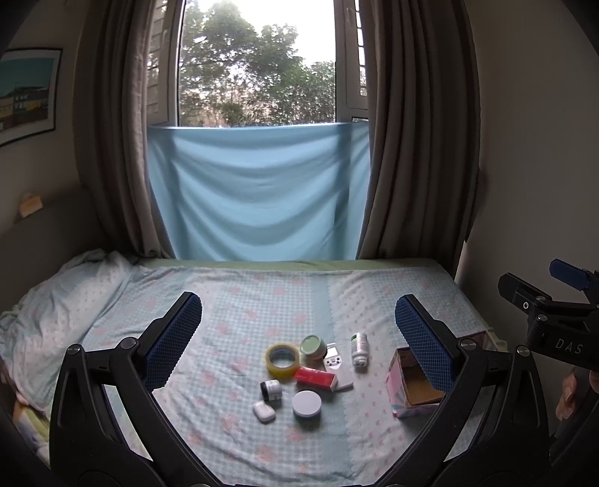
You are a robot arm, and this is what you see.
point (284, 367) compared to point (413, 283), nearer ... point (284, 367)
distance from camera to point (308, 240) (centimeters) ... 128
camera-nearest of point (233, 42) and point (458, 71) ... point (458, 71)
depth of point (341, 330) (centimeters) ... 70
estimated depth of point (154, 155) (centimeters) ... 106
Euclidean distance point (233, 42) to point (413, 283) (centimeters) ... 147
